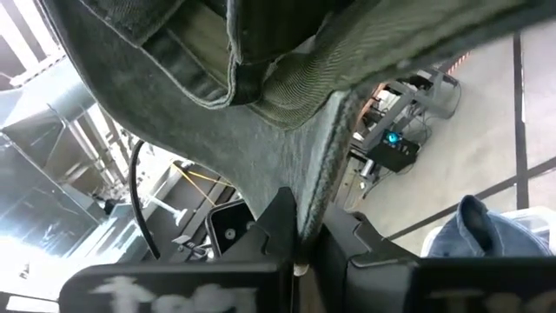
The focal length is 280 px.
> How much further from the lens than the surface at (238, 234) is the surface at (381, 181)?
4.09 meters
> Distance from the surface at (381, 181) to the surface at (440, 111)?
1.39 meters
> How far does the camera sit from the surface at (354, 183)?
5.35 meters
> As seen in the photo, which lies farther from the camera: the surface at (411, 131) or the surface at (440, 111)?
the surface at (411, 131)
